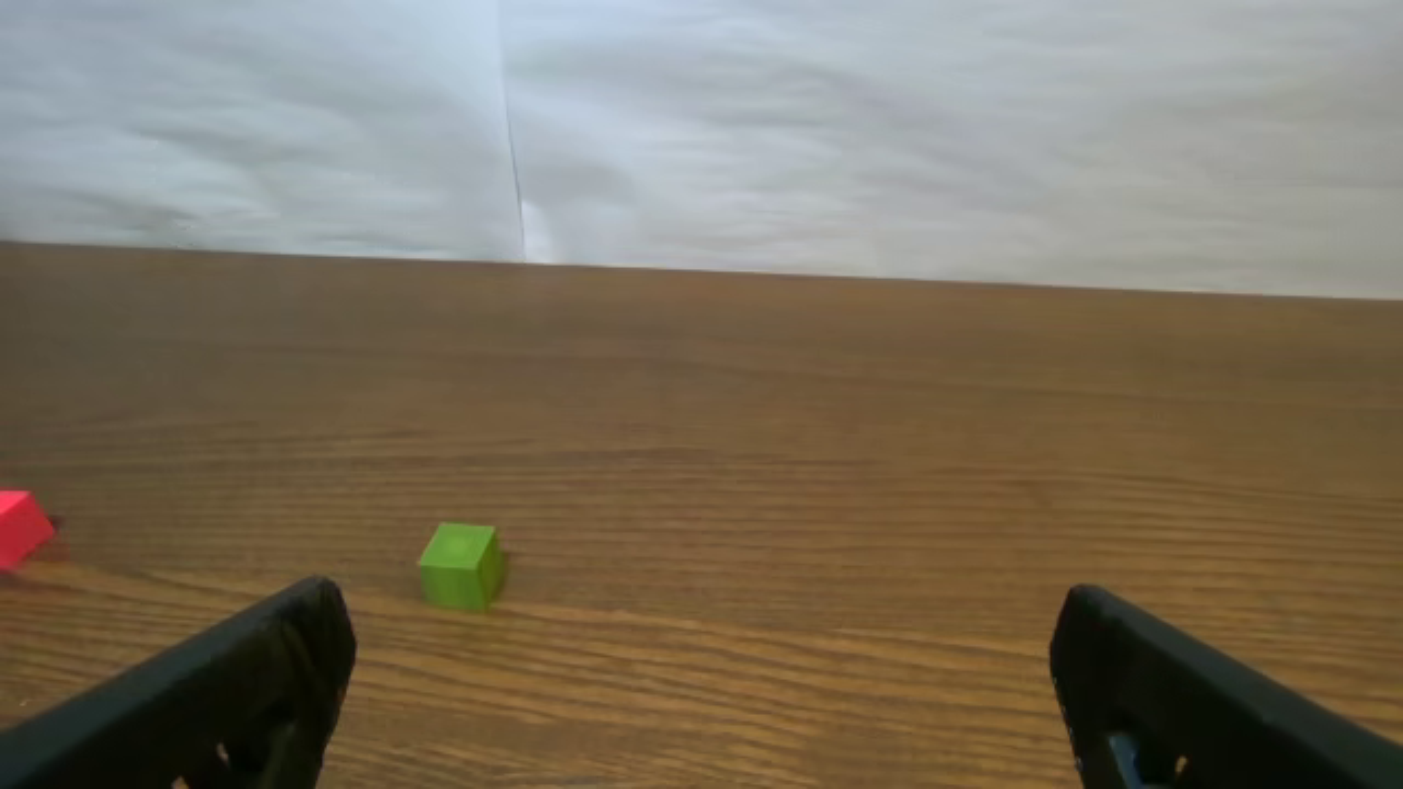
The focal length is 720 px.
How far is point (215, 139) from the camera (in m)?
0.620
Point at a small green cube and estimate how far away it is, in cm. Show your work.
Pixel: (461, 562)
Edges: (419, 567), (503, 567)
Apparent size = 503 - 419 = 84 px
Physical size ≈ 3.5 cm
Depth = focal length * physical size / apparent size = 720 * 3.5 / 84 = 30.0 cm
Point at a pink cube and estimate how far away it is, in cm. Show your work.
Pixel: (27, 527)
Edges: (27, 494), (27, 555)
Apparent size = 555 - 494 = 61 px
Physical size ≈ 3.0 cm
Depth = focal length * physical size / apparent size = 720 * 3.0 / 61 = 35.4 cm
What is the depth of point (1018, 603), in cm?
32.1
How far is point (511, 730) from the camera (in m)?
0.269
